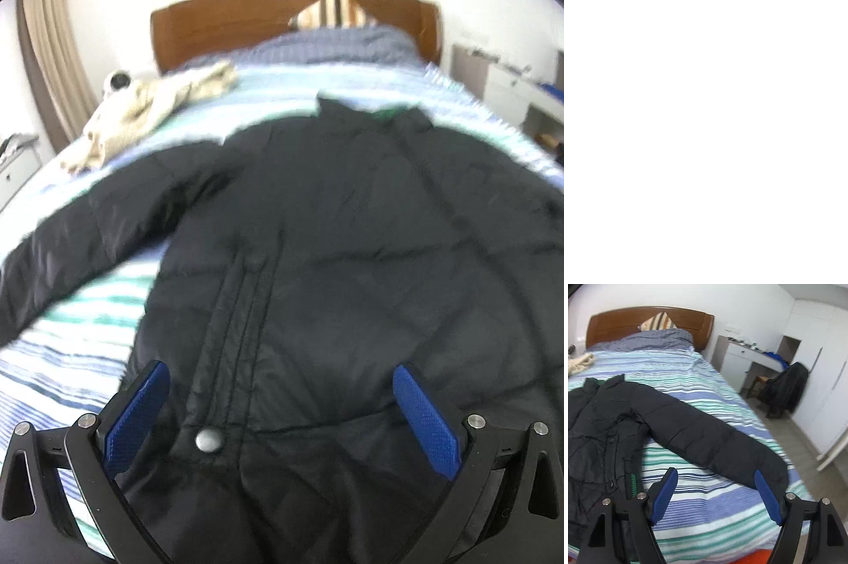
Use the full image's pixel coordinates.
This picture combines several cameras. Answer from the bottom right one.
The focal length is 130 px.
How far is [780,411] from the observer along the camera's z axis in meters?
1.576

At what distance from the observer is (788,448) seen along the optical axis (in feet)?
4.256

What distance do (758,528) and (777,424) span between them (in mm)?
1717

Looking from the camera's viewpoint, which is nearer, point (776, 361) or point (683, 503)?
point (683, 503)

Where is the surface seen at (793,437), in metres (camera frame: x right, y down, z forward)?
(1.158, 0.165, 1.515)

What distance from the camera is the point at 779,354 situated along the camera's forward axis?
6.603ft

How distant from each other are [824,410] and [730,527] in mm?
1847

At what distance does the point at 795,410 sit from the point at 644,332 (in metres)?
2.287

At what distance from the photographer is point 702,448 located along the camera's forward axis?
28.7cm

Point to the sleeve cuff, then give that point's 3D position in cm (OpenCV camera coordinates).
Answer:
[772,469], at (15.0, 10.5, 26.8)

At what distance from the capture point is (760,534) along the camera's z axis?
160 mm

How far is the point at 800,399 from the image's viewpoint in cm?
157.2

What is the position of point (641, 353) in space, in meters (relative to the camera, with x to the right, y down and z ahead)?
(-0.586, -0.617, 0.922)

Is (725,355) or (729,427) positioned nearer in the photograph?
(729,427)

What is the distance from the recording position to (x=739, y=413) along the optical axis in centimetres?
51.8

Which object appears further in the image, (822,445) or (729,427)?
(822,445)

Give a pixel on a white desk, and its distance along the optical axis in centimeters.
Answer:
(746, 357), 151.9 centimeters

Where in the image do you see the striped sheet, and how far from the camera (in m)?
(709, 510), 0.191 m

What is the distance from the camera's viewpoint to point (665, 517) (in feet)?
0.528

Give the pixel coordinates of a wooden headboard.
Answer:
(625, 322)

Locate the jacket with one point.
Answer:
(593, 430)

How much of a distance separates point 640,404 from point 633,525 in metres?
0.363
